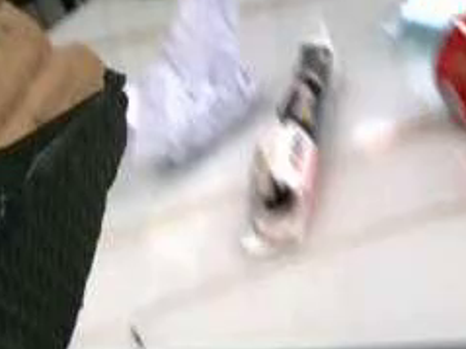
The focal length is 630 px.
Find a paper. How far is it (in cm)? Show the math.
Position in the image: (197, 90)
Endpoints: (165, 45), (256, 91)
Span in pixels = √((256 − 165)² + (91 − 45)²) = 102 px
Real span ≈ 7.7 cm
Depth = focal length × real span / span in pixels = 630 × 7.7 / 102 = 47.6 cm
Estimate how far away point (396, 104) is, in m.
0.434
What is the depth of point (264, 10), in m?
0.665
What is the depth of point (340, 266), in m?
0.312
